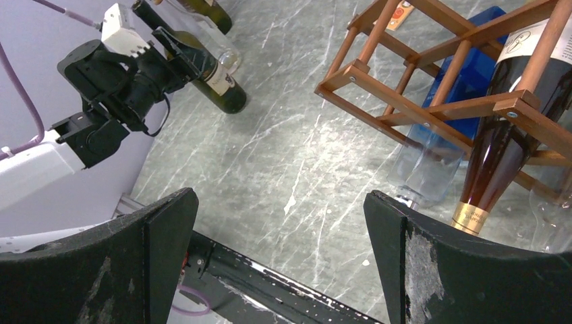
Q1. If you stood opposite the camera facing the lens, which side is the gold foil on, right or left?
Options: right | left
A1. left

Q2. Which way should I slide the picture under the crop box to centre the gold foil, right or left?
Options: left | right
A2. left

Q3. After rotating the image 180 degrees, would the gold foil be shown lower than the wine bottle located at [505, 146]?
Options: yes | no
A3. no

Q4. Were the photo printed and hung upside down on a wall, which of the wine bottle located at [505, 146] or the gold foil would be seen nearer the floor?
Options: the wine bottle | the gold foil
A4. the wine bottle

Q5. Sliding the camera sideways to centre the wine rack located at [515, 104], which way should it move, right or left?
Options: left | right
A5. right

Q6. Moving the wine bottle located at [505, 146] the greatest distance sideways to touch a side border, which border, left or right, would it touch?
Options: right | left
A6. left

